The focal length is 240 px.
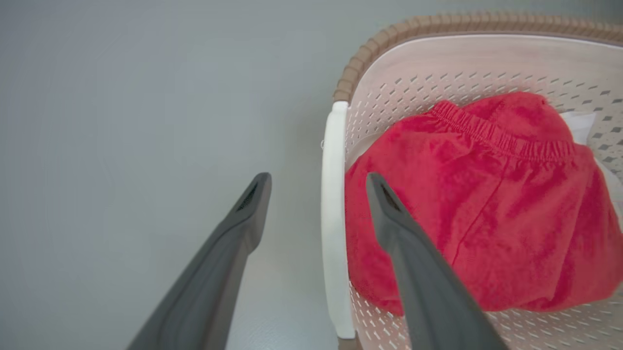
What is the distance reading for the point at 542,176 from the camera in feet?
0.557

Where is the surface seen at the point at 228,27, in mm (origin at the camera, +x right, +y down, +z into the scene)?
(-102, -172, 288)

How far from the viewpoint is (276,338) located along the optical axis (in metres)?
0.236

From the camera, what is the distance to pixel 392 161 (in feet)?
0.640

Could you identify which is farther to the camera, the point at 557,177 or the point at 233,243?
the point at 557,177

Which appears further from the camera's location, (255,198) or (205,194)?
(205,194)

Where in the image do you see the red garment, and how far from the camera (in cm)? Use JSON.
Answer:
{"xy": [486, 194], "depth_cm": 17.7}

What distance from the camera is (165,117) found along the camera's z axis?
10.63 inches

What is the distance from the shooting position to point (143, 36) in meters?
0.286

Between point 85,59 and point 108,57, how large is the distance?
3.2cm

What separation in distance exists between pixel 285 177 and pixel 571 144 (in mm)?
241

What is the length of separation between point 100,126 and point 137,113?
46 mm

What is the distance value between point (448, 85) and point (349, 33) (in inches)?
6.21

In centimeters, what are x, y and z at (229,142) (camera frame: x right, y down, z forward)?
(-9.1, -2.9, 26.6)

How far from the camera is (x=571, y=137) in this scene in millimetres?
172

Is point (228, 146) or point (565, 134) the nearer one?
point (565, 134)

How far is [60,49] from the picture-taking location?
0.282 m

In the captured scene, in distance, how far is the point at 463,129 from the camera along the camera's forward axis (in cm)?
18.5
